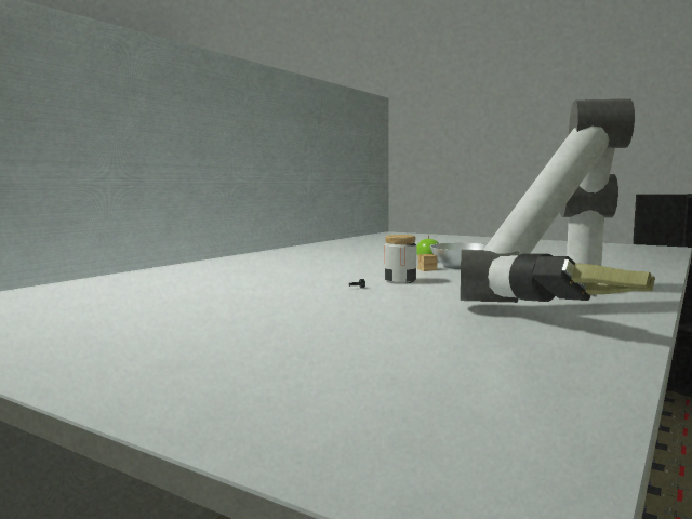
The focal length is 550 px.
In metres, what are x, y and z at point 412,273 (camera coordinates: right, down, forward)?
(0.144, 0.029, 1.169)

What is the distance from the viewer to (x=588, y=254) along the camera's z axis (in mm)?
1050

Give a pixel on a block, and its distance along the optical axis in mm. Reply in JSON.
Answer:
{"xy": [427, 262], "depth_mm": 1329}

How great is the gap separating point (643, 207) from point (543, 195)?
179.0 centimetres

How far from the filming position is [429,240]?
146.8cm

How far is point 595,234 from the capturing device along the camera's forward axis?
104.5 cm

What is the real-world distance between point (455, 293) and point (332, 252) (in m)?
0.71

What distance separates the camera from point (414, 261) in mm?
1171

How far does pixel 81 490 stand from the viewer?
1.32 meters

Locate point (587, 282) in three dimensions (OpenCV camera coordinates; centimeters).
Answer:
(33.8, 3.3, 74.1)

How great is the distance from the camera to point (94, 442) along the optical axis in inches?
19.57

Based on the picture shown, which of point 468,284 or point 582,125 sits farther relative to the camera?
point 582,125

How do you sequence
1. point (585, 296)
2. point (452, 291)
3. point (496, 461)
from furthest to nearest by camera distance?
point (452, 291) → point (585, 296) → point (496, 461)

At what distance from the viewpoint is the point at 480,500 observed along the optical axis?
369mm

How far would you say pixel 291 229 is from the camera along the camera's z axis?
73.84 inches

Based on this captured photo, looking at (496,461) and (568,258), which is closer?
(496,461)

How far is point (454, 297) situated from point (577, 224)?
0.965 ft

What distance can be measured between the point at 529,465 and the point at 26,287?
112.2 cm
